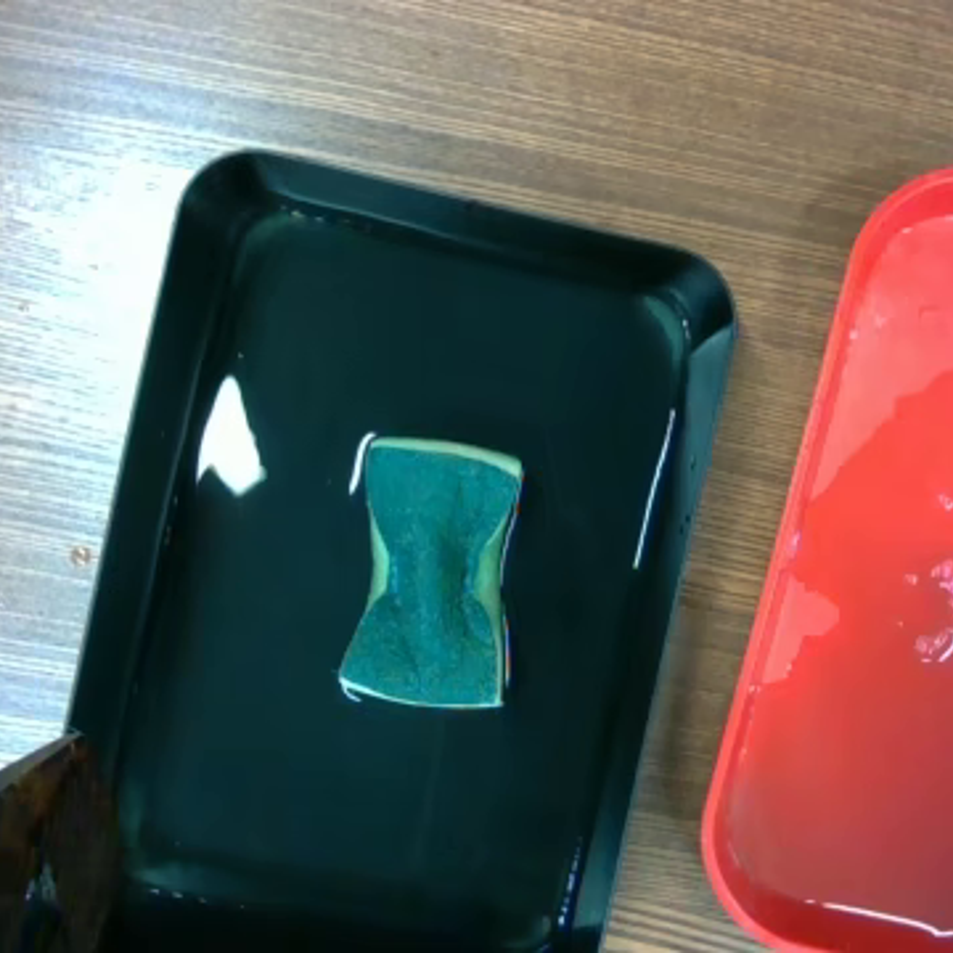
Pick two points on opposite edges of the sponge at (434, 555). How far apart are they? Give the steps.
Real size ≈ 9.0 cm
Edge pixels: (420, 705), (446, 441)
Apparent size = √((446 - 420)² + (705 - 441)²) = 265 px
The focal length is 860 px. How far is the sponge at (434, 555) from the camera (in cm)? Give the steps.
Depth = focal length × real size / apparent size = 860 × 9.0 / 265 = 29.2 cm
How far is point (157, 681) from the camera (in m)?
0.31
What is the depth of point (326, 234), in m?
0.32
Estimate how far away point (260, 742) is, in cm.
31.5
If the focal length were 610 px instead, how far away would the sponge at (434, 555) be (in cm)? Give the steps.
Depth = focal length × real size / apparent size = 610 × 9.0 / 265 = 20.7 cm
